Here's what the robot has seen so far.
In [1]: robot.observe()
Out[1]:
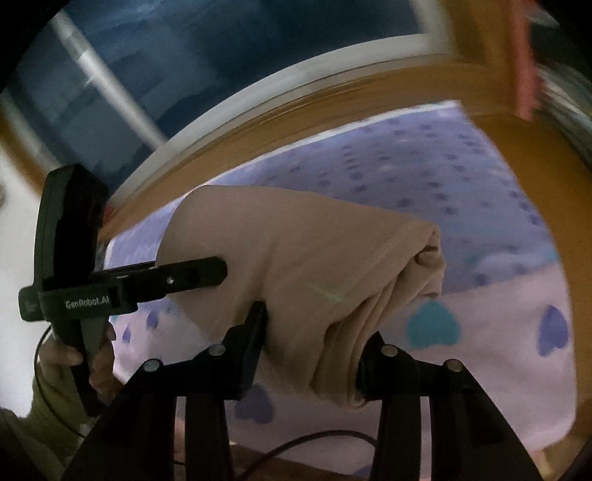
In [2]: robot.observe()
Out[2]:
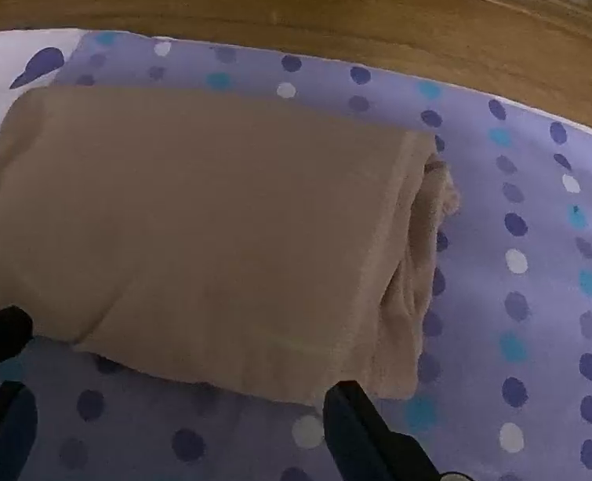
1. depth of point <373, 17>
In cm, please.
25.0 centimetres.
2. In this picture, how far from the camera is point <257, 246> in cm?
16.0 centimetres.
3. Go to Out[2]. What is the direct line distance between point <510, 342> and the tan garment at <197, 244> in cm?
13.5 centimetres.
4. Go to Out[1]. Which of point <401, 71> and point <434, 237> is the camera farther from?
Point <401, 71>.
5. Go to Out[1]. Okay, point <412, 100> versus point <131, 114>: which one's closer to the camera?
Point <412, 100>.
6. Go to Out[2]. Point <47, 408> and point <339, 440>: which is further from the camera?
Point <47, 408>.
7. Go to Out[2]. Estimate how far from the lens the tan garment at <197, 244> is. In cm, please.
16.1 centimetres.
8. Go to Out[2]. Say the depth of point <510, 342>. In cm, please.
18.6 centimetres.
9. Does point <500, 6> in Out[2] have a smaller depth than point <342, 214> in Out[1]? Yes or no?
No.
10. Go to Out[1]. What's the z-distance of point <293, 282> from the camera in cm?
10.7 centimetres.
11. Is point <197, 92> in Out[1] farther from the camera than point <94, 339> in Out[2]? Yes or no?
Yes.
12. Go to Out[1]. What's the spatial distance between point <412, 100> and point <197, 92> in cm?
42.6 centimetres.
